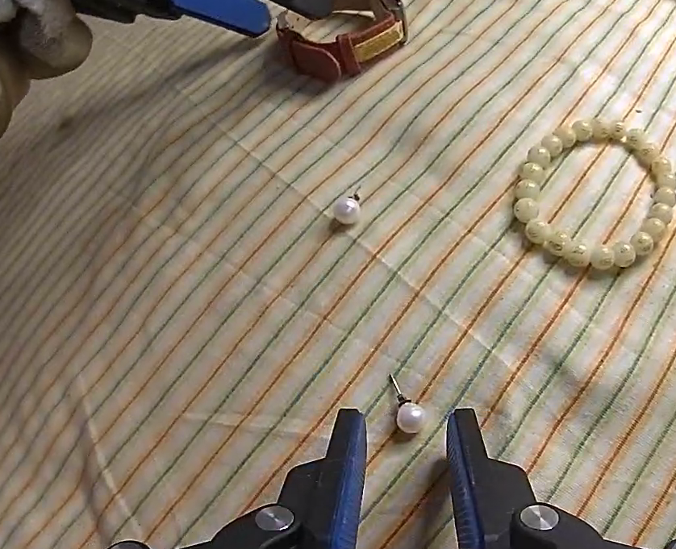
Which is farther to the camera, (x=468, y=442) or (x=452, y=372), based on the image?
(x=452, y=372)

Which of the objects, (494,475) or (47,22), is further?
(47,22)

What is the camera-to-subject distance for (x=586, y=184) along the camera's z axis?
0.151 metres

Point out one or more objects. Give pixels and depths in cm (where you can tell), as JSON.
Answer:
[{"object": "pearl earring", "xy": [411, 416], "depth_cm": 13.2}, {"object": "cream bead bracelet", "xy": [614, 257]}, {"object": "watch", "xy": [348, 45], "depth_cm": 18.9}]

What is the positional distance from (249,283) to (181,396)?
44 millimetres

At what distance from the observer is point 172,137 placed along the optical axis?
0.211 m

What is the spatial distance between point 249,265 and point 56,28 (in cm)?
10.4

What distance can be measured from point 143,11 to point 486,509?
0.228 metres

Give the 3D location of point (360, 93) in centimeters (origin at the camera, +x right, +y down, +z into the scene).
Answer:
(0.8, -7.4, 19.5)

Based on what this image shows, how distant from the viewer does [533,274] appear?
14.2 cm

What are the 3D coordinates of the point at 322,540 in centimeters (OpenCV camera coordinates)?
(-0.4, 4.3, 7.2)

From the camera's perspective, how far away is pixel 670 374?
4.60 inches

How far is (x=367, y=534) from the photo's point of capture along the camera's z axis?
0.398 feet

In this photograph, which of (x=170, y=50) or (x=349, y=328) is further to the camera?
(x=170, y=50)

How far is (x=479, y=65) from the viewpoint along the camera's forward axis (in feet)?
0.619

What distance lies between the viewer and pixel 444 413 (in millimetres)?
131

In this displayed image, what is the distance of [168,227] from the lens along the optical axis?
0.187 metres
